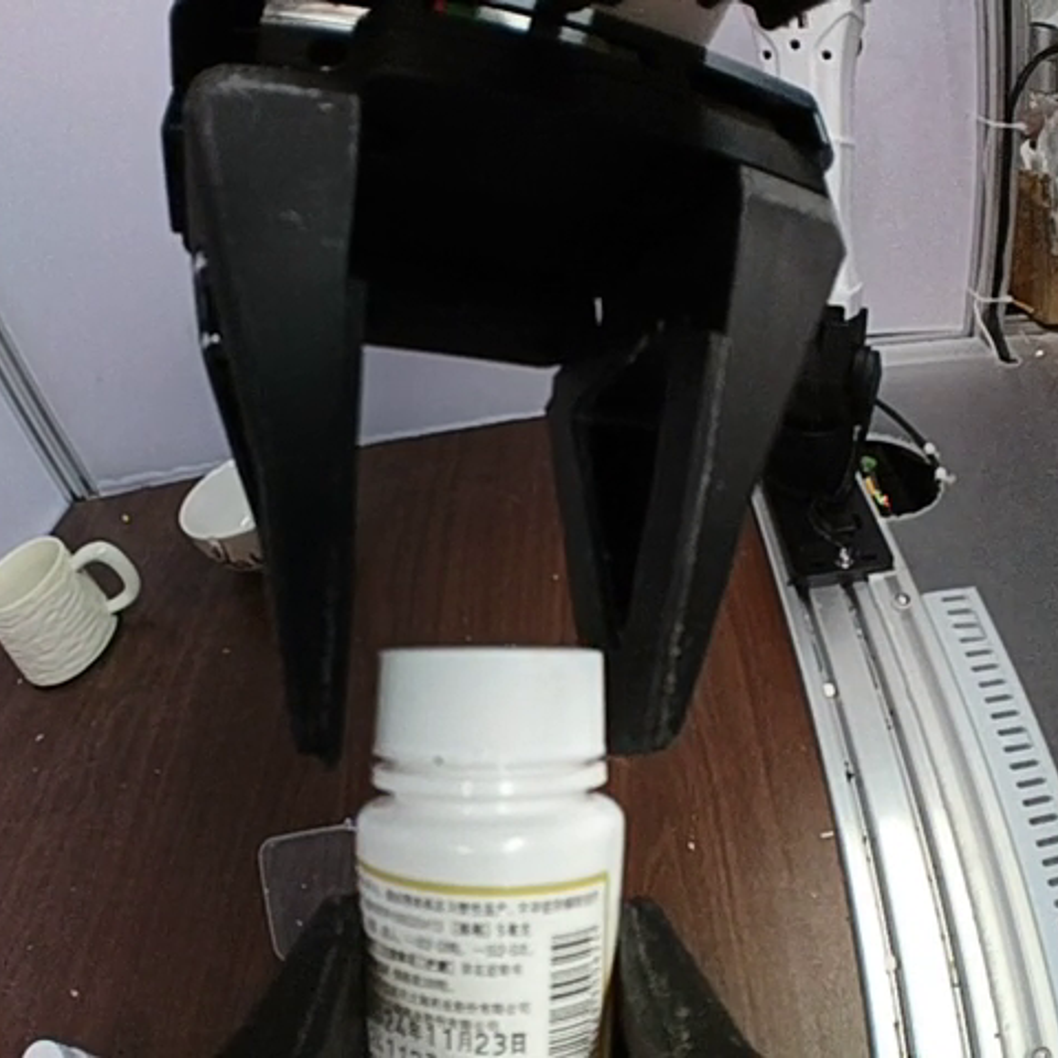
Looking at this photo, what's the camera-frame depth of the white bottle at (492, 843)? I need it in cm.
It's roughly 7.3 cm from the lens.
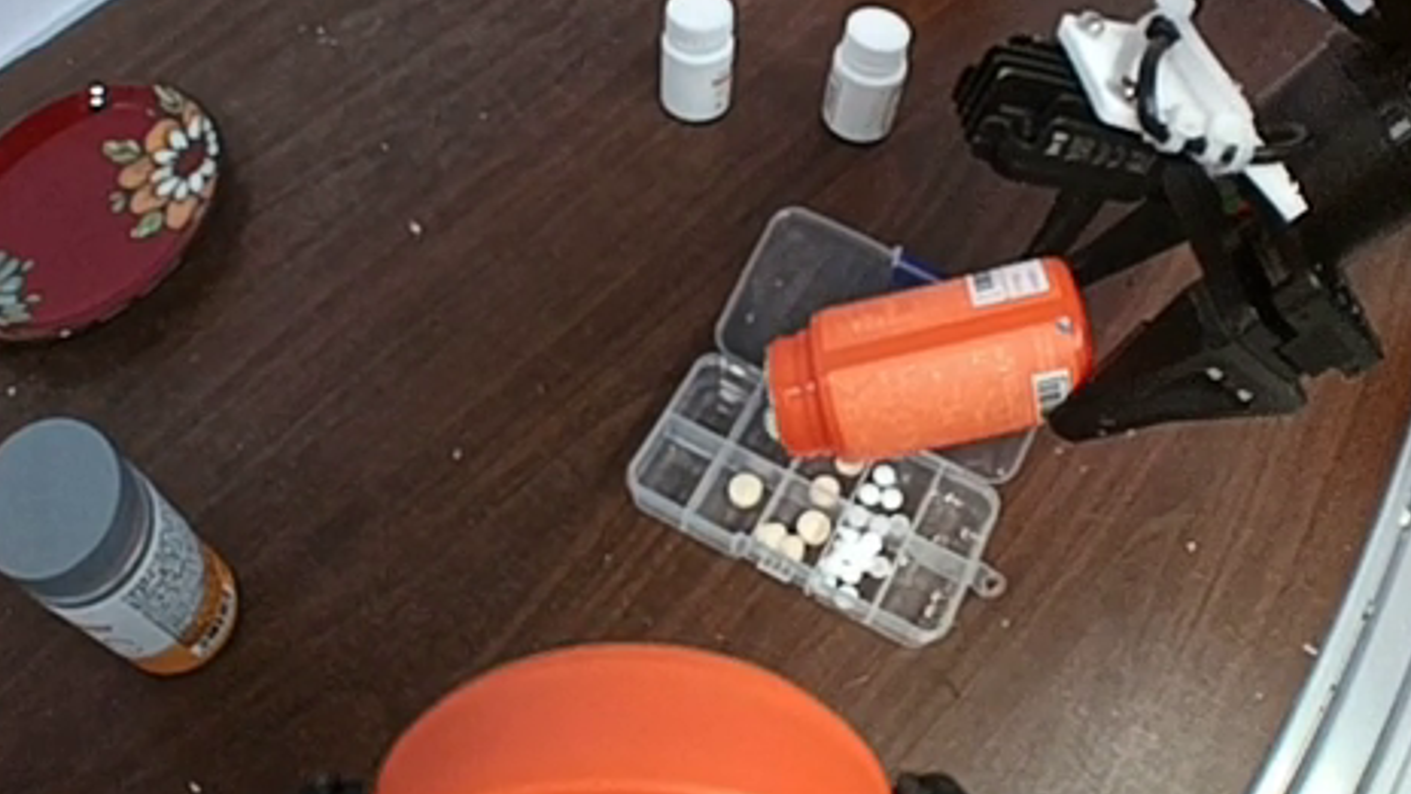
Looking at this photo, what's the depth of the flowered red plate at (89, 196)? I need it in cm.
It's roughly 45.6 cm from the lens.
